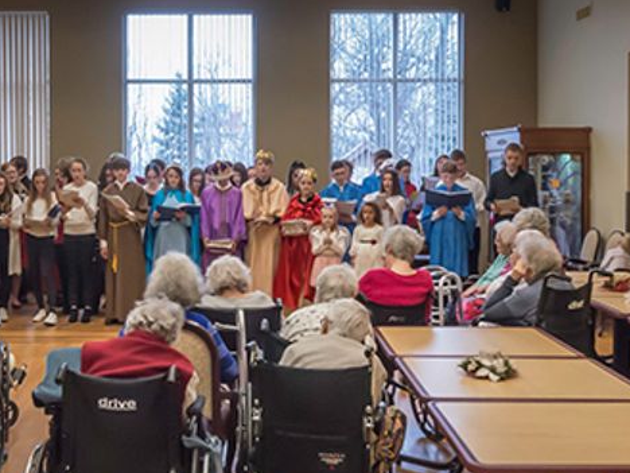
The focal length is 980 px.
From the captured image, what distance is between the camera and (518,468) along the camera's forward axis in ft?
9.44

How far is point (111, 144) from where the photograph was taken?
1330cm

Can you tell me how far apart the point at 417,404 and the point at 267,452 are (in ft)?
5.59

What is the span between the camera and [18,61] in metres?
13.1

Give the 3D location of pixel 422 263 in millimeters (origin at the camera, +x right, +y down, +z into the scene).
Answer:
(1129, 289, 11082)

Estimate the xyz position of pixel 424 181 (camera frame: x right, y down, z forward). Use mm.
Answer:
(1339, -700, 12772)

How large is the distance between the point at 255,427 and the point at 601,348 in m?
6.12

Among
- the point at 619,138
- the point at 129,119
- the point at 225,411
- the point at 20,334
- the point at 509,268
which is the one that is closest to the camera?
the point at 225,411

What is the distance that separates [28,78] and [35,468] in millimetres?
10626

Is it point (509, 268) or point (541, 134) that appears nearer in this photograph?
point (509, 268)

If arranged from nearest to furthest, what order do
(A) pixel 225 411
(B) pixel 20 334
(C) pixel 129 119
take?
1. (A) pixel 225 411
2. (B) pixel 20 334
3. (C) pixel 129 119

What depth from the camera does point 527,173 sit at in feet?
36.6

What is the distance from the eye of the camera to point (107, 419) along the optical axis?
10.6 ft

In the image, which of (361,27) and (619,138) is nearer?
(619,138)

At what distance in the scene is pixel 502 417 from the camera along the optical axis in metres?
3.45

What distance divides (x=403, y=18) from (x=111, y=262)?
241 inches

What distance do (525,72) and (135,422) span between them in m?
11.7

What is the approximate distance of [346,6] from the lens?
44.8 feet

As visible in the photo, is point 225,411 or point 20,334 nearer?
point 225,411

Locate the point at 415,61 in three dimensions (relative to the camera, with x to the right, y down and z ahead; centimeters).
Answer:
(134, -241, 1390)

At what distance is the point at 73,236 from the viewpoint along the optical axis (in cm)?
984

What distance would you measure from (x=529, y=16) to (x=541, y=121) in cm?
146

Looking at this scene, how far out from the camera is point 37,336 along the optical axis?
29.9 feet
